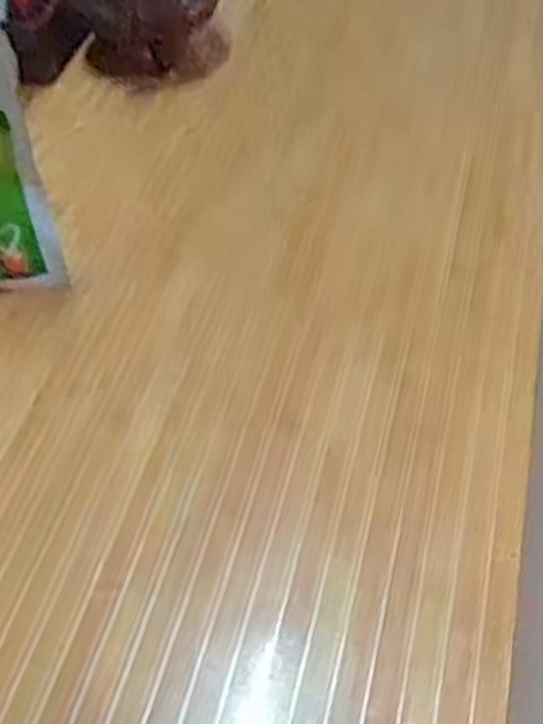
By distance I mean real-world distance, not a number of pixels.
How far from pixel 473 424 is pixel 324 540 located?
0.448 feet

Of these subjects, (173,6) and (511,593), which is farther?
(173,6)

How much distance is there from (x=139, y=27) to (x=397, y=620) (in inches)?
25.72

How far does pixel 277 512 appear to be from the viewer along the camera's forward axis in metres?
0.562

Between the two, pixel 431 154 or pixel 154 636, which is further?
pixel 431 154

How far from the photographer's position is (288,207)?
2.436ft

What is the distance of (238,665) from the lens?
49.7cm

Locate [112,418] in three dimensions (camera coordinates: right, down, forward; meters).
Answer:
(-0.109, 0.039, 0.604)

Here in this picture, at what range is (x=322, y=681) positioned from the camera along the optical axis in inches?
19.16

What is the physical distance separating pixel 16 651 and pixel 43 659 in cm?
1.7

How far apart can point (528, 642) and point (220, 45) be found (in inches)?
35.25

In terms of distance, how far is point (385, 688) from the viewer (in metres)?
0.480

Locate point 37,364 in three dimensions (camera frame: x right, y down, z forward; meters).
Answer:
(-0.172, 0.003, 0.654)

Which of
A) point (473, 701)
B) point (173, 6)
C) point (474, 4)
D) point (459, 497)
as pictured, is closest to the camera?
point (473, 701)

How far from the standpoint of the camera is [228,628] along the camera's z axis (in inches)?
20.18

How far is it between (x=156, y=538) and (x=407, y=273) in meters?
0.313

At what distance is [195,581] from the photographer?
1.750 ft

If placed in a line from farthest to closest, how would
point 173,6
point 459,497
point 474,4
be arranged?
point 474,4 > point 173,6 > point 459,497

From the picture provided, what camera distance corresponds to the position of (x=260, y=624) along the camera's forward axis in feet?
1.678

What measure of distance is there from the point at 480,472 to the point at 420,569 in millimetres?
85

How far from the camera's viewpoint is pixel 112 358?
0.634 metres

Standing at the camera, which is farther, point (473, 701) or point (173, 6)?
point (173, 6)

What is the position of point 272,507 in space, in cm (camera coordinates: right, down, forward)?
(0.0, 9.5, 56.3)
